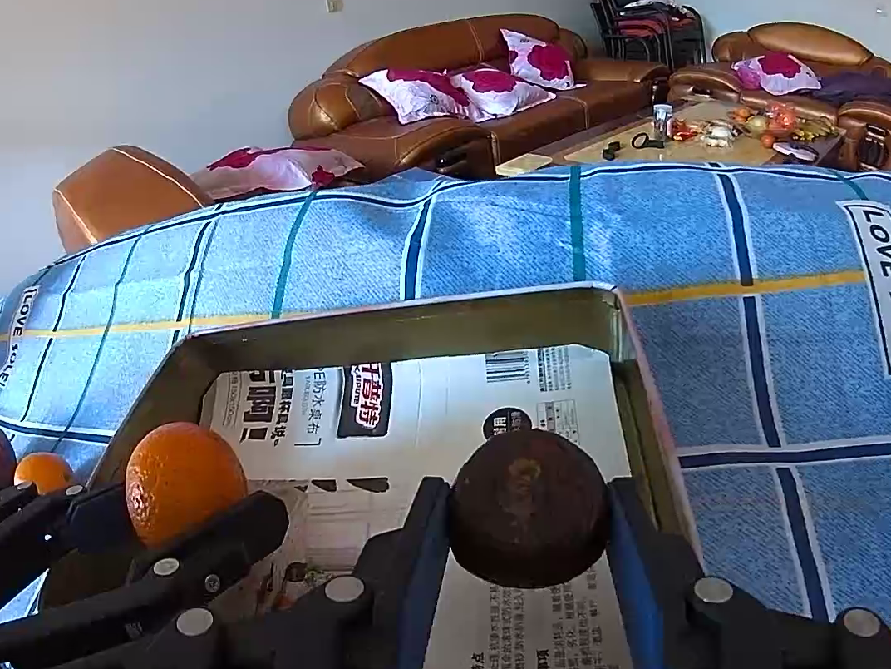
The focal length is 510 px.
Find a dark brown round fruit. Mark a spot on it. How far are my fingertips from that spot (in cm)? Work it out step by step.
Where the fingertips would meet: at (526, 500), depth ≈ 12.9 cm
Dark brown round fruit: at (529, 509), depth ≈ 10.4 cm
Forward = object depth - fingertip depth = 10.4 - 12.9 = -2.5 cm
Right of the fingertips ≈ 0.0 cm
Down from the fingertips ≈ -0.5 cm
Straight-line distance = √(forward² + right² + down²) = √((-2.5)² + 0.0² + (-0.5)²) = 2.5 cm
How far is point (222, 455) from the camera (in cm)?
12.8
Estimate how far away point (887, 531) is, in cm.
14.1
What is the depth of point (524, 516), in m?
0.104
